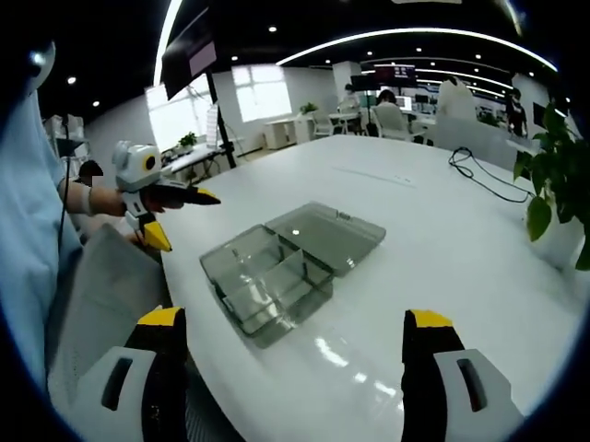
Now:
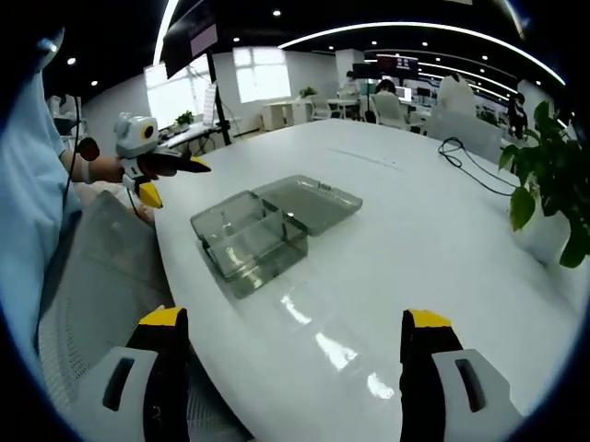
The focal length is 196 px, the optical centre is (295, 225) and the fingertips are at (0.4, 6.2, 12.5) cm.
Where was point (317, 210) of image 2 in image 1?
[339, 244]
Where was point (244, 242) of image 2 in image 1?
[262, 286]
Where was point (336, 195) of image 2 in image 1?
[356, 225]
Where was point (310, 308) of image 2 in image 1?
[340, 354]
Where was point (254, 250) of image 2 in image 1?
[273, 293]
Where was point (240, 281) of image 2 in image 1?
[260, 328]
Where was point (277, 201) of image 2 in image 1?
[294, 235]
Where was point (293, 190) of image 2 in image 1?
[310, 221]
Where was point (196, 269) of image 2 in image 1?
[211, 313]
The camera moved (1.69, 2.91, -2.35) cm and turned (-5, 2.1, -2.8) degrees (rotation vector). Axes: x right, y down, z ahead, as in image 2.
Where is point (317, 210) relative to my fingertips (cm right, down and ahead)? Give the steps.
In image 1: (339, 244)
Lens distortion: small
With the camera's turn undone = (339, 244) rotated by (5, -2.1, 2.8) degrees = (331, 229)
Disparity in y = 229 - 210 = 19 px
Pixels from centre = 229 - 225 = 4 px
Depth = (focal length * move down - pixels from centre * move ahead) / disparity = (196 * 2.91 - 4 * (-2.35)) / 19 = (570.36 - (-9.4)) / 19 = 579.76 / 19 = 30.5 cm
Right of the camera = (x - centre x) * depth / focal length = (317 - 295) * 30.5 / 196 = 3.4 cm
Down from the camera = (y - centre y) * depth / focal length = (210 - 225) * 30.5 / 196 = -2.3 cm
From the fingertips = (right, down, depth) - fingertips = (3.4, -2.3, 30.5) - (0.4, 6.2, 12.5) = (3.0, -8.5, 18.0) cm
Would the fingertips close on that exact spot? no
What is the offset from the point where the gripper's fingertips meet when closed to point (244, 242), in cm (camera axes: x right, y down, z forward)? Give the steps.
In image 1: (262, 286)
Lens distortion: too large to triangulate
Depth by eye ~ 24.6 cm
Right of the camera ~ -6.6 cm
Down from the camera ~ 2.2 cm
From the fingertips = (right, down, depth) - fingertips = (-6.6, 2.2, 24.6) - (0.4, 6.2, 12.5) = (-7.0, -4.0, 12.1) cm
Would the fingertips close on that exact spot? no
